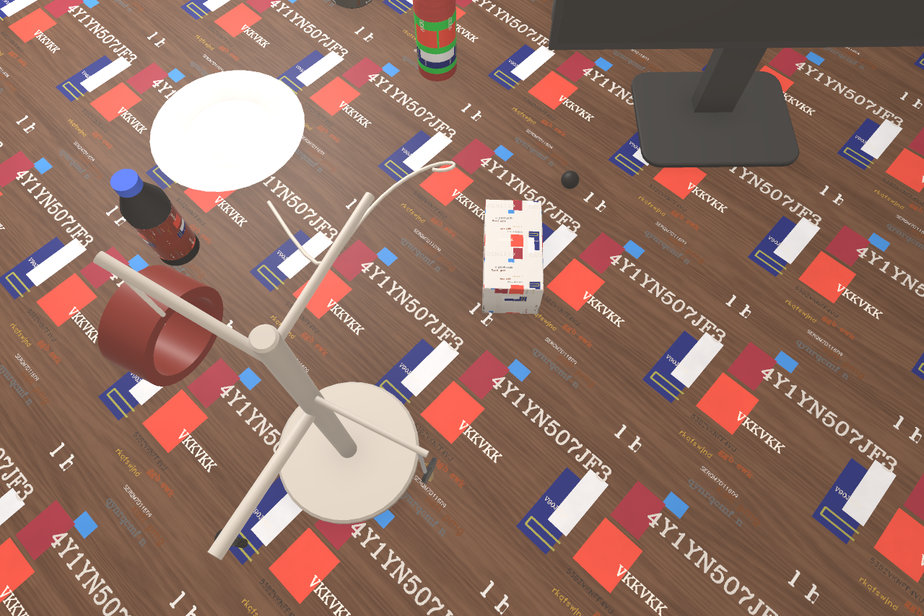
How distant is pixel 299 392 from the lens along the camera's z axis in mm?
496

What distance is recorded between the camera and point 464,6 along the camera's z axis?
1.030 metres

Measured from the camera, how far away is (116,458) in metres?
0.732

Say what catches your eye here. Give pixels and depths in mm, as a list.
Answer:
- key (429, 471): 599 mm

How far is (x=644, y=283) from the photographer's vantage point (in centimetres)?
82.3

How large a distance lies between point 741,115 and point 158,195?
788 mm

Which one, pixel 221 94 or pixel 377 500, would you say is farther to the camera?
pixel 221 94

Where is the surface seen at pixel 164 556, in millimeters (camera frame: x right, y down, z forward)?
(-318, 267, 689)

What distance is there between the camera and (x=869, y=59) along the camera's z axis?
3.216 ft

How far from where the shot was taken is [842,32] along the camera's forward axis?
0.784m

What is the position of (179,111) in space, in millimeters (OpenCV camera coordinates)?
(-408, -284, 928)

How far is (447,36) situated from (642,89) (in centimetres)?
29.5

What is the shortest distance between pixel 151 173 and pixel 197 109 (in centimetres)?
11.9

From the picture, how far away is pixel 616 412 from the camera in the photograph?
752 millimetres

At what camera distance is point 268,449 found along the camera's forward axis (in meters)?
0.736

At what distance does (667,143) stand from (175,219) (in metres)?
0.659

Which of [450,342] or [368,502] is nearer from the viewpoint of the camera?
[368,502]

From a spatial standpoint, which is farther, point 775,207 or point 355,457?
point 775,207
